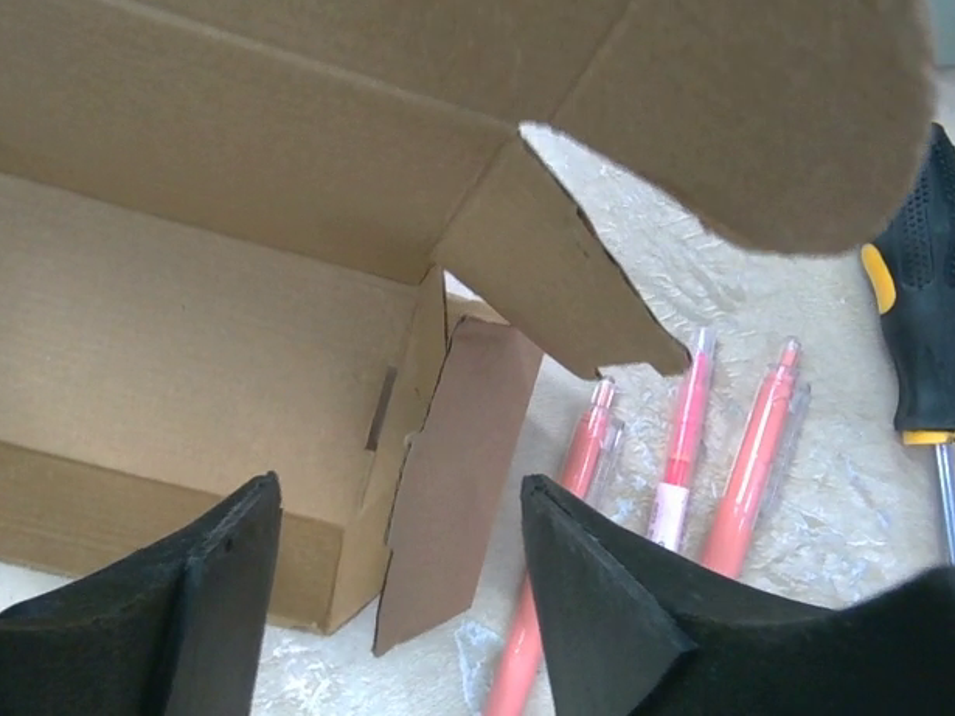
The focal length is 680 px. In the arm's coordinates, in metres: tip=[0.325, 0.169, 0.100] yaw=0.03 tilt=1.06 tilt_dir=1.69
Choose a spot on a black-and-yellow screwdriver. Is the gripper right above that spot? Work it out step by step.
Black-and-yellow screwdriver: pixel (916, 258)
Spot straight below the gripper: (411, 475)
Offset right in the picture ~ 0.148 m
Offset up in the picture ~ 0.065 m
Picture right, in the arm's axes = (cos(yaw), sin(yaw)) = (cos(0.03), sin(0.03)) = (1.000, 0.030)
Picture up, in the arm's axes = (-sin(yaw), cos(yaw)) = (-0.030, 1.000)
Move = offset right * picture right + offset up * picture up = 0.148 * (1.000, 0.030) + 0.065 * (-0.030, 1.000) = (0.146, 0.069) m
New position = tip + move = (0.325, 0.169) + (0.146, 0.069) = (0.471, 0.238) m
Length of the move = sqrt(0.146**2 + 0.069**2) = 0.161 m
Lined up (within 0.02 m)? 0.161 >= 0.02, so no
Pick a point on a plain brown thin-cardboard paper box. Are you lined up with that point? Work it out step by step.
Plain brown thin-cardboard paper box: pixel (129, 269)
Spot straight below the gripper: (411, 475)
Offset right in the picture ~ -0.098 m
Offset up in the picture ~ 0.069 m
Picture right, in the arm's axes = (cos(yaw), sin(yaw)) = (cos(0.03), sin(0.03)) = (1.000, 0.030)
Picture up, in the arm's axes = (-sin(yaw), cos(yaw)) = (-0.030, 1.000)
Move = offset right * picture right + offset up * picture up = -0.098 * (1.000, 0.030) + 0.069 * (-0.030, 1.000) = (-0.100, 0.066) m
New position = tip + move = (0.325, 0.169) + (-0.100, 0.066) = (0.225, 0.235) m
Length of the move = sqrt((-0.100)**2 + 0.066**2) = 0.120 m
Lined up (within 0.02 m)? 0.120 >= 0.02, so no
